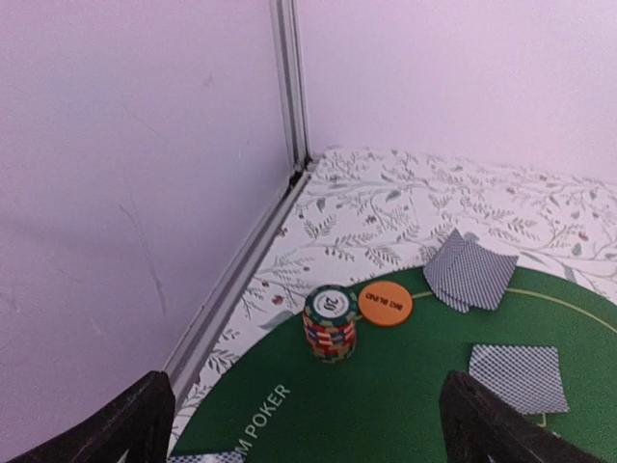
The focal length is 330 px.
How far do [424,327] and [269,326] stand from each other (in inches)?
5.30

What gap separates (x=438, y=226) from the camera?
1.195 feet

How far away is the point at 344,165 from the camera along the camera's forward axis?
0.497 metres

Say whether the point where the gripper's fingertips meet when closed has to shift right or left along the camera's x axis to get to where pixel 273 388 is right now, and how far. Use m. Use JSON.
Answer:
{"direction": "left", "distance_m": 0.025}

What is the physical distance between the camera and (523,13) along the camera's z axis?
0.325 m

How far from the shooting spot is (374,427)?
19.7 centimetres

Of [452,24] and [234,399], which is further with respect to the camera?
[452,24]

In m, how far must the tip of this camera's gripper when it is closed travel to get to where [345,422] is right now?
0.141

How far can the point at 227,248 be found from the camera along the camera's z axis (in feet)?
1.300

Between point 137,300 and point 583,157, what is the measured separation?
2.165 feet

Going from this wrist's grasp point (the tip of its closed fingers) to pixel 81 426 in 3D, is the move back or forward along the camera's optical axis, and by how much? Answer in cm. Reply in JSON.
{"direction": "back", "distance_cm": 3.8}

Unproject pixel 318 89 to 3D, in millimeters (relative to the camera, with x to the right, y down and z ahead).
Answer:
(21, -223, 500)

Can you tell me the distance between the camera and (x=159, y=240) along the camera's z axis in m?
0.282

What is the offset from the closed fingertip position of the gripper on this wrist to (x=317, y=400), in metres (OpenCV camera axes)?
(0.008, 0.075, 0.125)

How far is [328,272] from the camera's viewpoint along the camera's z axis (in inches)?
12.82

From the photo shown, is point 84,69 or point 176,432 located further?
point 176,432

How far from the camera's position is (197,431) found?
202 mm

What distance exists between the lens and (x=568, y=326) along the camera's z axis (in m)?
0.229

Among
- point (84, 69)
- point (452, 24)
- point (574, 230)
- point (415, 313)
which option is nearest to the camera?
point (84, 69)

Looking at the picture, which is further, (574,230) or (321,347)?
(574,230)

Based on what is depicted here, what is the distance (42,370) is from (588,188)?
709 millimetres

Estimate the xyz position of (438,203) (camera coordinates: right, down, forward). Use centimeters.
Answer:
(17.1, -3.1, 40.1)

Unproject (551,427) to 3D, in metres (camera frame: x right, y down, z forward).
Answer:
(0.183, 0.149, 0.165)

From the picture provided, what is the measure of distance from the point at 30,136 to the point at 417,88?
1.580 ft

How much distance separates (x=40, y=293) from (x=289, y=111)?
1.442ft

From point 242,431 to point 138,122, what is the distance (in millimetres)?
251

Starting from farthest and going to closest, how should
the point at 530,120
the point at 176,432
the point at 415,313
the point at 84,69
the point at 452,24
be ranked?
the point at 530,120
the point at 452,24
the point at 415,313
the point at 176,432
the point at 84,69
